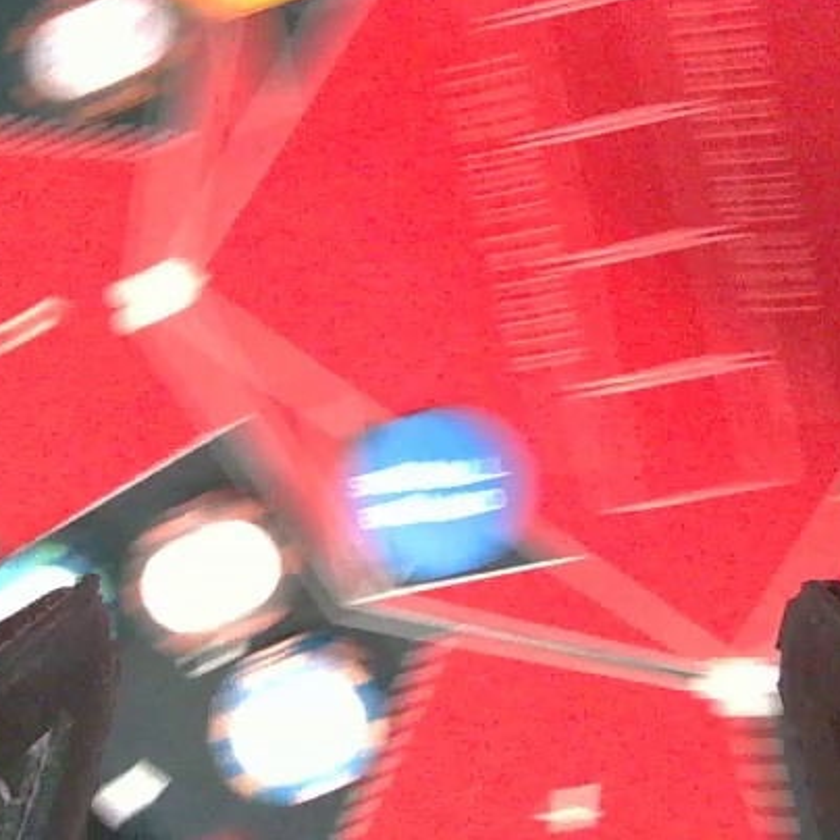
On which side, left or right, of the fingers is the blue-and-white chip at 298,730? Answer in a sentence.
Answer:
To reach the blue-and-white chip at 298,730, the hand has to go left.
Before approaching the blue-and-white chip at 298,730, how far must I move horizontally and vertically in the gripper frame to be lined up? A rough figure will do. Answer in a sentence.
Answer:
The alignment correction needed for the blue-and-white chip at 298,730 in gripper coordinates is 4 cm left and 14 cm down.
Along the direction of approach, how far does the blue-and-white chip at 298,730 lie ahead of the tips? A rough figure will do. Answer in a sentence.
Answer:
The gripper's remaining advance to be level with the blue-and-white chip at 298,730 is 9 cm.
